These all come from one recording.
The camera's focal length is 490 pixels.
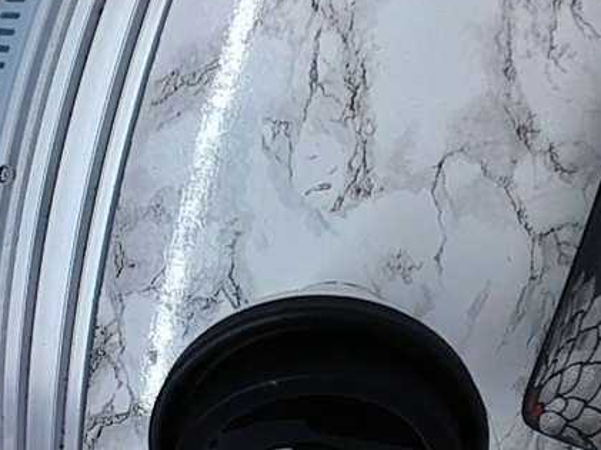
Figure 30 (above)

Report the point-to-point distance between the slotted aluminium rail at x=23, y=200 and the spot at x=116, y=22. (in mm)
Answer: Roughly 112 mm
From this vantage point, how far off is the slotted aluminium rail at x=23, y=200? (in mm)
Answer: Roughly 251 mm
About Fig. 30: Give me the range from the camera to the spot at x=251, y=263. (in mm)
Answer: Roughly 235 mm
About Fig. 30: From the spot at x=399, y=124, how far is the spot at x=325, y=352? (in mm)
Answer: Roughly 150 mm
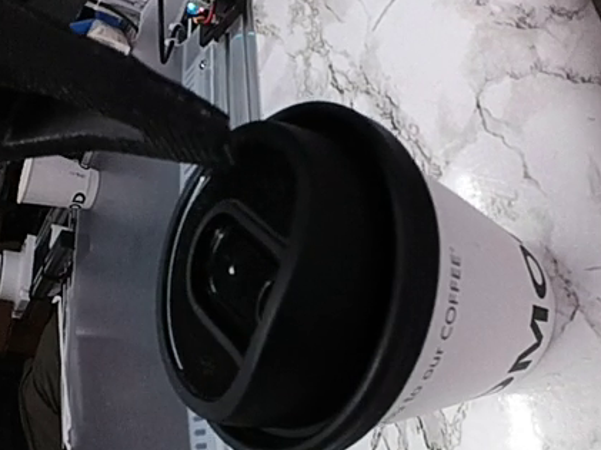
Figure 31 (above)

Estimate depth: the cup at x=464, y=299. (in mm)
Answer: Roughly 102 mm
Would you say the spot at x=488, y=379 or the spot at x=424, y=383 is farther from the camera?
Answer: The spot at x=488, y=379
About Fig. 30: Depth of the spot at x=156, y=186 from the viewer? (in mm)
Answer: Roughly 239 mm
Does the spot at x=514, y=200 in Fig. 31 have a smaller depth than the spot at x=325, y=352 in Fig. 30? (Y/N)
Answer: N
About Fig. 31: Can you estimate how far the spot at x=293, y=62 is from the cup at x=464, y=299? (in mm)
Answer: Roughly 274 mm
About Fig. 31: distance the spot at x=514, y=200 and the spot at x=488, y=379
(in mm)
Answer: Roughly 87 mm
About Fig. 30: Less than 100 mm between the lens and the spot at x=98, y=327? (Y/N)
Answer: N
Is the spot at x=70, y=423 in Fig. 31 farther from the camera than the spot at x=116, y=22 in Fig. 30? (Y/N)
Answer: Y
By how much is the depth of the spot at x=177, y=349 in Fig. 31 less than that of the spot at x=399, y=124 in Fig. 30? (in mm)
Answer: 112 mm
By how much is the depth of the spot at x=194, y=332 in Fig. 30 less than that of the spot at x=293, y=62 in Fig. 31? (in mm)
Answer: 100 mm
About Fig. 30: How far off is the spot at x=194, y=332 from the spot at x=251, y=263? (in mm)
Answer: Roughly 46 mm
